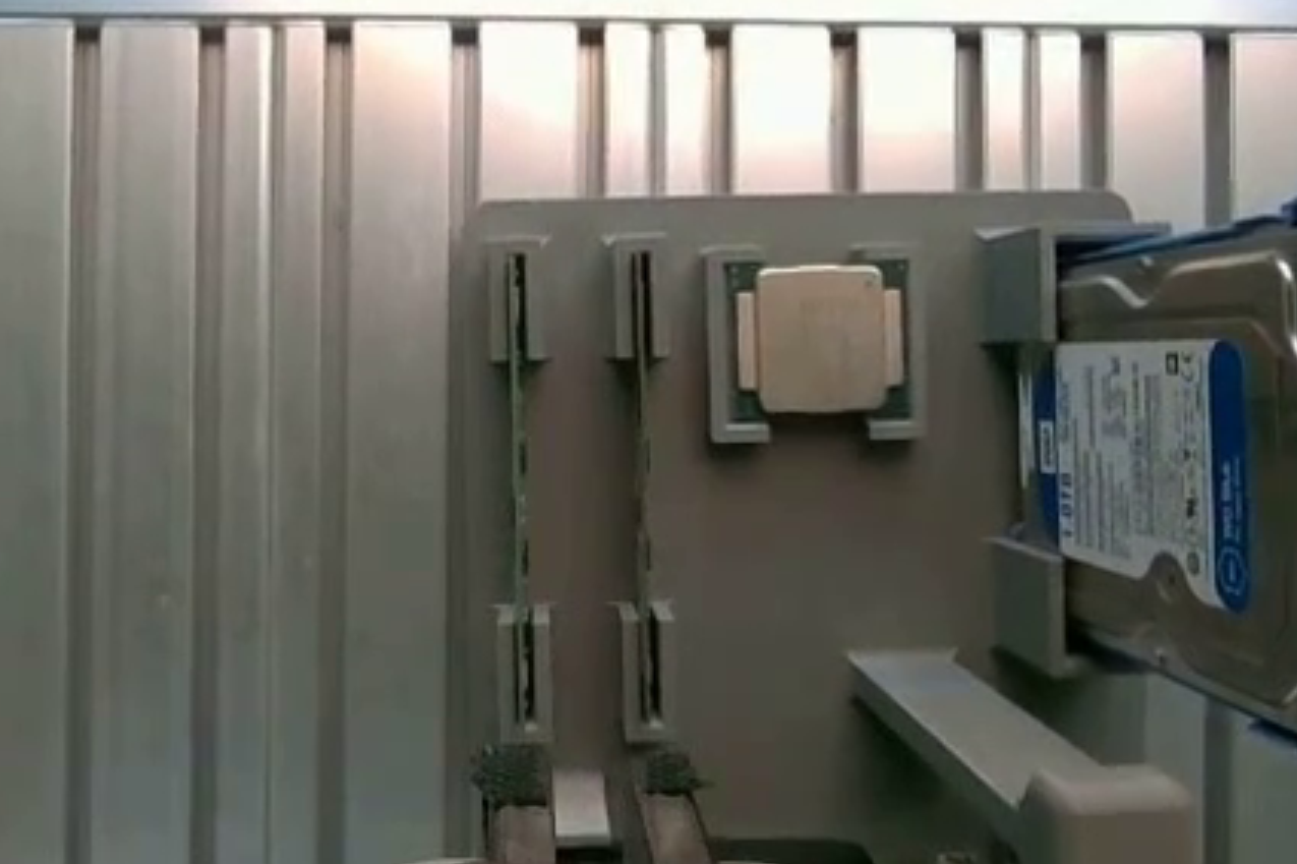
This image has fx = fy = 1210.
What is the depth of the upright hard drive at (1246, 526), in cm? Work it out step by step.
Real span: about 10.1 cm
Endpoints: (1244, 708), (1250, 232)
Apparent span = sqrt((1250 - 1244)^2 + (708 - 232)^2) = 476 px
Depth = focal length * real span / apparent span = 1210 * 10.1 / 476 = 25.7 cm
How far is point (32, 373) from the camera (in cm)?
37.5
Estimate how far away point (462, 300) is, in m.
0.38
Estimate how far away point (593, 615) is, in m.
0.37
